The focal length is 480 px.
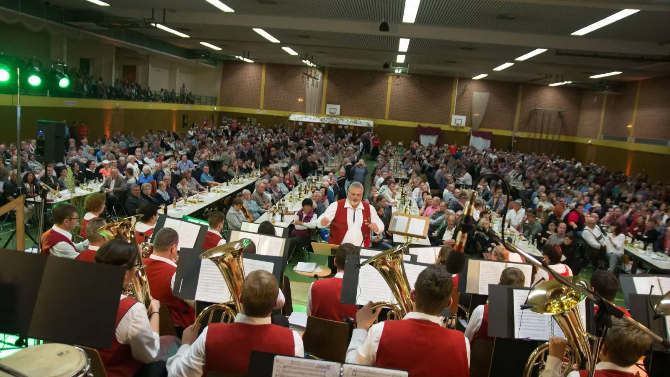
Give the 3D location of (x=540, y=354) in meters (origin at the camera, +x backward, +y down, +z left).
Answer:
(-3.66, 1.26, -1.56)

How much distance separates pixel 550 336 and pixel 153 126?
27707 millimetres

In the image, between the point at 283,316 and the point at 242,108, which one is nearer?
the point at 283,316

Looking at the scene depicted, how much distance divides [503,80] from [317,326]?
105 feet

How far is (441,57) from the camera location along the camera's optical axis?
914 inches

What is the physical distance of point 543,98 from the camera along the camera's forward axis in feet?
109

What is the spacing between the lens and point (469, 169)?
21469mm

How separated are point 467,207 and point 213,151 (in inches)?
766

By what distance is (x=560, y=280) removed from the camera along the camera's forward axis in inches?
101

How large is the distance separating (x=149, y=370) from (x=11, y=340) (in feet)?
9.00

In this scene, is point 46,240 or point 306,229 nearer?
point 46,240

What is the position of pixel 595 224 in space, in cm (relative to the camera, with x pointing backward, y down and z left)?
(-1045, 79, -565)

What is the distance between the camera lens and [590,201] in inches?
608

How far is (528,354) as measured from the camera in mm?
4176

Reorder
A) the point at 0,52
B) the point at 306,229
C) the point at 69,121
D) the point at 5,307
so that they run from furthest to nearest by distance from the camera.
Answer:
the point at 69,121
the point at 0,52
the point at 306,229
the point at 5,307

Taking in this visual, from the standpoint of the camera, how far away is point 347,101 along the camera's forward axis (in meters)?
34.8

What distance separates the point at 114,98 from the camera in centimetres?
2300

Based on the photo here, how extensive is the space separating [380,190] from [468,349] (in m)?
9.97

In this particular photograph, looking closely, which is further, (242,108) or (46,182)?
(242,108)

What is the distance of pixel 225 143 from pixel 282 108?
13.8 m

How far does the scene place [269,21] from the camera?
17562 millimetres

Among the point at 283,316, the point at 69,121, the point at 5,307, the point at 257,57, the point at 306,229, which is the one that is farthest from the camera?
the point at 257,57

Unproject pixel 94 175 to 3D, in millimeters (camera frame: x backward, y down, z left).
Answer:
(-12742, -349, 6381)
